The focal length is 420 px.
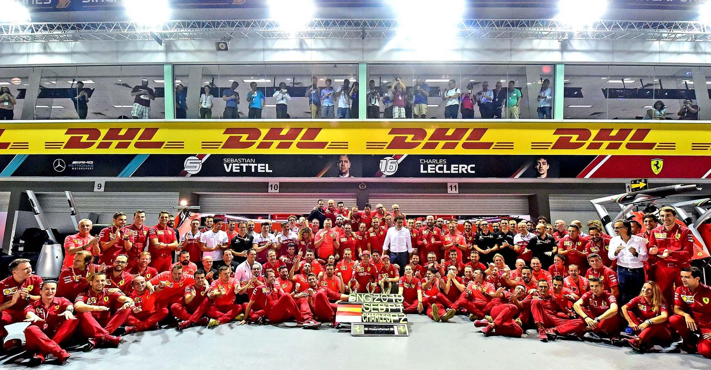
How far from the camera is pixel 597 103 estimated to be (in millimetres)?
12984

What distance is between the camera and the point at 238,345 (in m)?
5.87

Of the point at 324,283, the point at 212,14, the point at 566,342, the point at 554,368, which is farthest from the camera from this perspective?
the point at 212,14

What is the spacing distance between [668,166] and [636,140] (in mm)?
1259

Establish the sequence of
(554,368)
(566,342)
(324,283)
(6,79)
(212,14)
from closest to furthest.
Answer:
1. (554,368)
2. (566,342)
3. (324,283)
4. (212,14)
5. (6,79)

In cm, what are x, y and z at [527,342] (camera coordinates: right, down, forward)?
(248, 228, 604)

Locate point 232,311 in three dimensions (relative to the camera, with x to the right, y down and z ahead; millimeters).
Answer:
(-2102, 2164, 7184)

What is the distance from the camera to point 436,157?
12.9 meters

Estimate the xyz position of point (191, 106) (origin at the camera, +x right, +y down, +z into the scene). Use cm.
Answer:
(-514, -245, 1325)

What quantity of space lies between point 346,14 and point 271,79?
12.4 ft

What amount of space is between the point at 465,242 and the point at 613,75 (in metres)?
8.27

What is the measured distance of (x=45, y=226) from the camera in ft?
38.6

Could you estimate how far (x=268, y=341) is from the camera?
609 cm

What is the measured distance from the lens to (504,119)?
12.8 metres

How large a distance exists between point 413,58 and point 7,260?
12930mm

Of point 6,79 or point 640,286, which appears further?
point 6,79

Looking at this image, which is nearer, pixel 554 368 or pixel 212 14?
pixel 554 368

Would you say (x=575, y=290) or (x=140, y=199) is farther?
(x=140, y=199)

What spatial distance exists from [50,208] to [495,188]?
14.3 meters

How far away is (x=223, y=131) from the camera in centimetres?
1293

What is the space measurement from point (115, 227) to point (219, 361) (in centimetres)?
337

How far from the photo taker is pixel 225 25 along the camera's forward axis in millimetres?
12148

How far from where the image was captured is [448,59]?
12866mm
